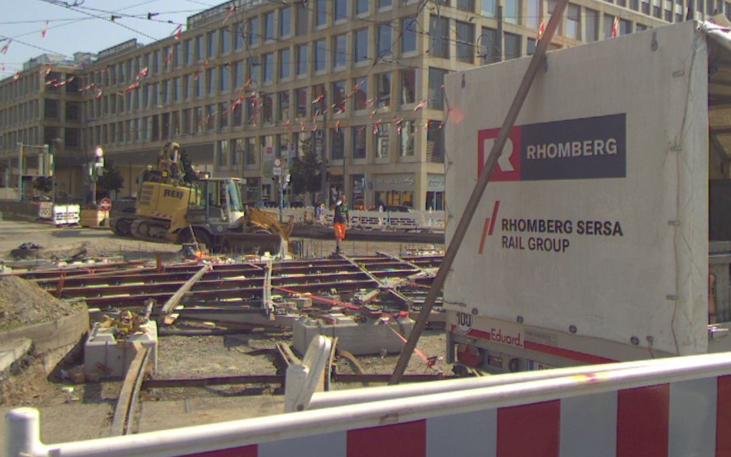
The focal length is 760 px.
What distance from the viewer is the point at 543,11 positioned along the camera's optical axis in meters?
4.84

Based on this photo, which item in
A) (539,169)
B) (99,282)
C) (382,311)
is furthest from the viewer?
(99,282)

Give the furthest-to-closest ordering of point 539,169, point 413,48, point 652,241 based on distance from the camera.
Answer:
point 413,48 → point 539,169 → point 652,241

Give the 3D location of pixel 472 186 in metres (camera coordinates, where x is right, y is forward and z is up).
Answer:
(0.66, 4.69, 0.25)

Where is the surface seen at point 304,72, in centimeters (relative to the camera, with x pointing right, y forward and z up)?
(-527, 6481, 1293)

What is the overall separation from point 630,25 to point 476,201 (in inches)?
60.5

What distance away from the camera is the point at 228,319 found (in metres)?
12.1

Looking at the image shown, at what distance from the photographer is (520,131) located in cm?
495

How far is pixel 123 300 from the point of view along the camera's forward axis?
471 inches

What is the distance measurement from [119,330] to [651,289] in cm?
652

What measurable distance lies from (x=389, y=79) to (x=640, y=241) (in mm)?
53474

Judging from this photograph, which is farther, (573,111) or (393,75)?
(393,75)

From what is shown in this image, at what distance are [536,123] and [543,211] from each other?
54cm

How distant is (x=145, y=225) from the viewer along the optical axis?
3101 centimetres

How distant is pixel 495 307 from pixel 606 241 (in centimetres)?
104

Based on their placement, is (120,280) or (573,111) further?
(120,280)

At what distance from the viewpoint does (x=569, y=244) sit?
4629 millimetres

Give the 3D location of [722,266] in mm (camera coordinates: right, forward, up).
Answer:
(2476, 5292, -250)

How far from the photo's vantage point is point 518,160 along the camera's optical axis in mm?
4978

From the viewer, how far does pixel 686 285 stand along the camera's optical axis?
4.01m

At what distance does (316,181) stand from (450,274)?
50760 mm

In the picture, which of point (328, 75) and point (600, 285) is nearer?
point (600, 285)

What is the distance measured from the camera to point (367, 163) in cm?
5849
